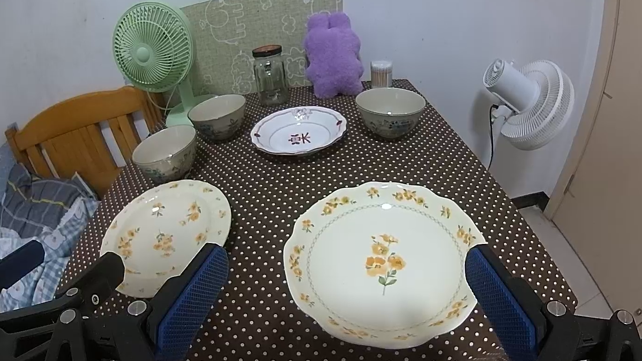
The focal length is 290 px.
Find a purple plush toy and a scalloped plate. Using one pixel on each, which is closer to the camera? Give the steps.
Purple plush toy: at (330, 42), depth: about 63.7 cm
Scalloped plate: at (374, 258), depth: about 30.6 cm
Comparison: 30.6 < 63.7
Closer to the camera: scalloped plate
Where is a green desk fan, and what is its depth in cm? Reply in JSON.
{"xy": [152, 38], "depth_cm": 43.7}
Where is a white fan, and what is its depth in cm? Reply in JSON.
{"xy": [537, 94], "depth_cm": 65.5}
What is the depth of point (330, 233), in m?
0.328
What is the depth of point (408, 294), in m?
0.264
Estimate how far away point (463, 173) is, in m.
0.428
